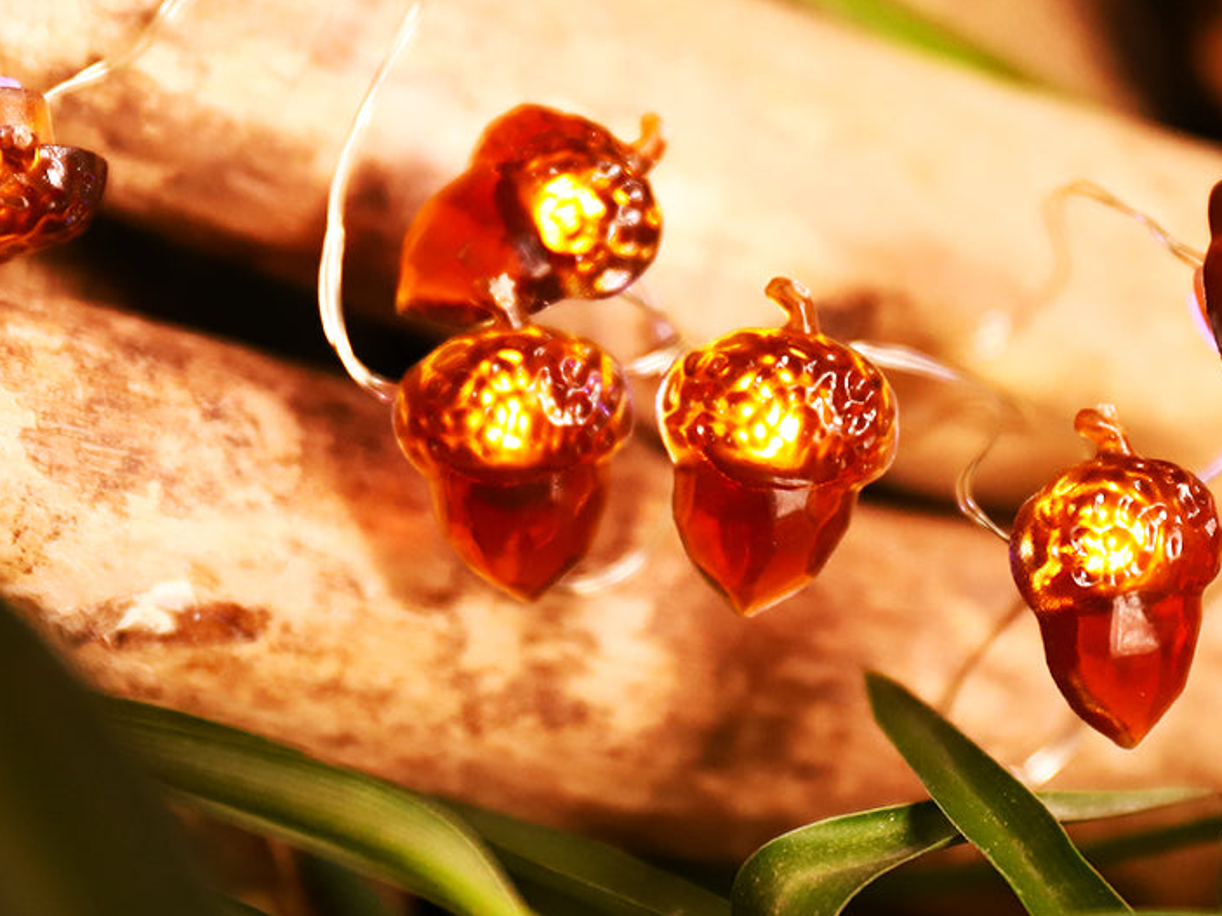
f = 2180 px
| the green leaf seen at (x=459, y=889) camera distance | 0.128 m |
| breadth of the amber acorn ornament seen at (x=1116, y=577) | 0.013 m |
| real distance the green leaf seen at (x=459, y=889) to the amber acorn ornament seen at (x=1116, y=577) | 0.046 m |
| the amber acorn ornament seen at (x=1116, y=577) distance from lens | 0.140 m |
